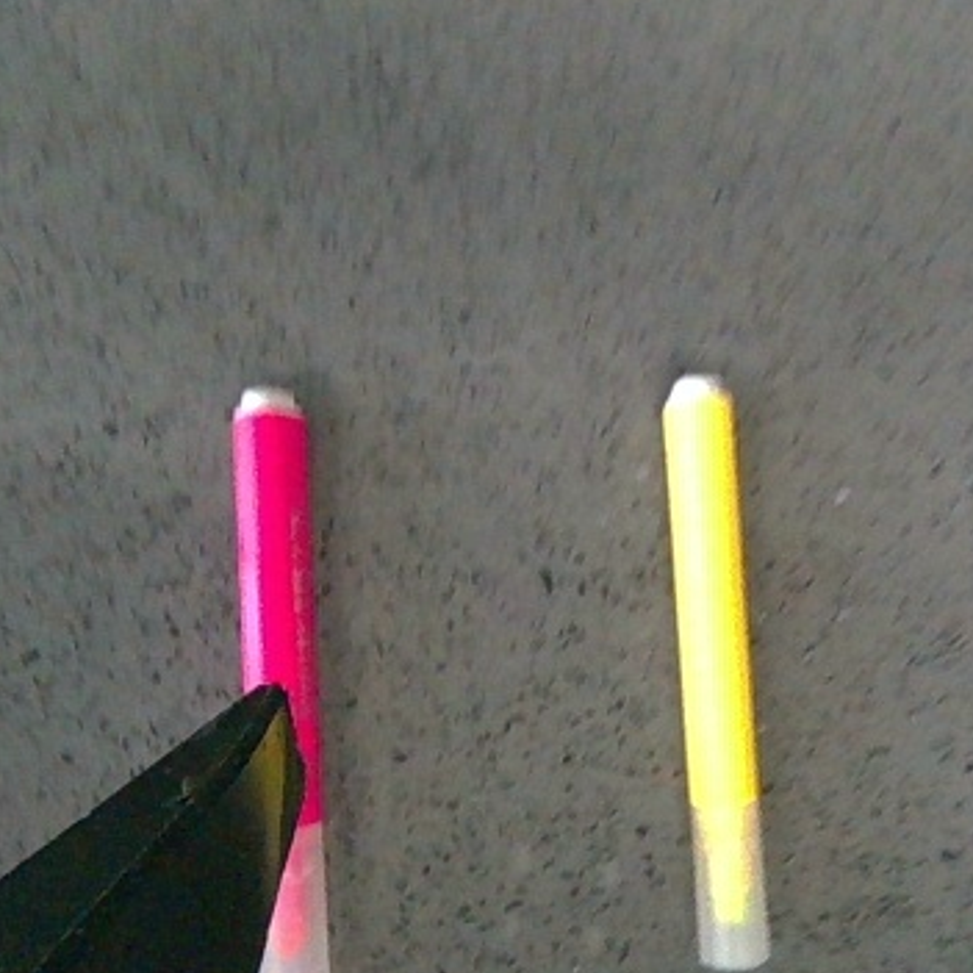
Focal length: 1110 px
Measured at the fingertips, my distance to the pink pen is 7 inches.
